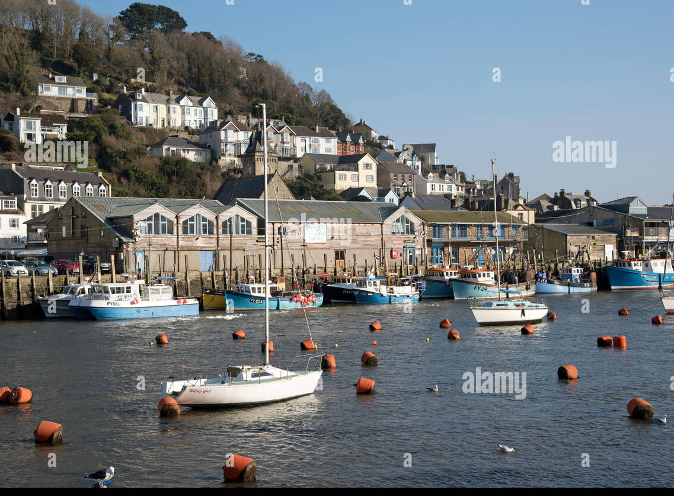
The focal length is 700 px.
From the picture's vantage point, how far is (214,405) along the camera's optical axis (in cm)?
2414

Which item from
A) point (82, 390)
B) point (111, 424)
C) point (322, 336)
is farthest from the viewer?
point (322, 336)

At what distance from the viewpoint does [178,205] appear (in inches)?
2648

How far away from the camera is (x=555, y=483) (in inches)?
682

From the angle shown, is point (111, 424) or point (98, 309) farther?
point (98, 309)

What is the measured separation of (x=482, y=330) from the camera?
45.7m

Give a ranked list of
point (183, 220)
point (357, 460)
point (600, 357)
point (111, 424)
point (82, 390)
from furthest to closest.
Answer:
point (183, 220) > point (600, 357) > point (82, 390) > point (111, 424) > point (357, 460)

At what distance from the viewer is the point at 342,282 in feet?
224

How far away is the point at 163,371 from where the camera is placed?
31198 mm

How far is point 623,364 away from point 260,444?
2048 centimetres

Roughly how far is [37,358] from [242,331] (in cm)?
1208

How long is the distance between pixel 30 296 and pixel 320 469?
4159cm

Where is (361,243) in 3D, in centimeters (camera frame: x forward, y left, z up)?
(7842, -279, 46)

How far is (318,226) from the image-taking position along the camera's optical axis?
74445 mm

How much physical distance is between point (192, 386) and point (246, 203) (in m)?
50.9

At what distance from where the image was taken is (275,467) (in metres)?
18.3

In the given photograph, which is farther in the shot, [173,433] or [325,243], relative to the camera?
[325,243]

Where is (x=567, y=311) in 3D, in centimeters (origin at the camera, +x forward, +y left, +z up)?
(5885, -1927, -532)

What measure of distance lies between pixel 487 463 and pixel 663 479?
4.31 m

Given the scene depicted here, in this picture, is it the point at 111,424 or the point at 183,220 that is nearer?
the point at 111,424

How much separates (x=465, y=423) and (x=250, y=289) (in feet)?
124

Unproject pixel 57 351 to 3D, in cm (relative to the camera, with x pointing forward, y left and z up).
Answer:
(3688, 1498, -552)

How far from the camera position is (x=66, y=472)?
17.9 metres
